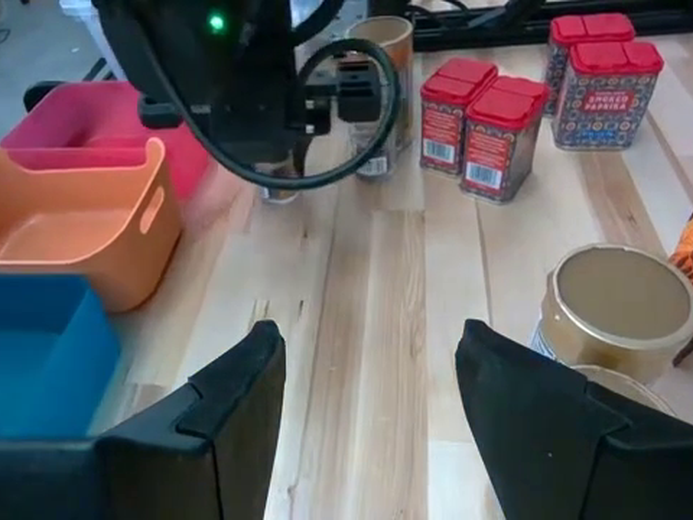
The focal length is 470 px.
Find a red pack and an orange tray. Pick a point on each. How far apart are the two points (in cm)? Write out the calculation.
Red pack: at (461, 78), depth ≈ 39.9 cm
Orange tray: at (85, 221), depth ≈ 45.7 cm
Offset across the image ≈ 37.0 cm
Depth offset = 45.7 − 39.9 = 5.8 cm
Total distance = √(offset across the image² + depth offset²) = √(37.0² + 5.8²) = 37.5 cm
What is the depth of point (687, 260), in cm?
27.6
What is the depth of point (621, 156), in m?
0.425
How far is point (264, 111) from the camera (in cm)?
28.2
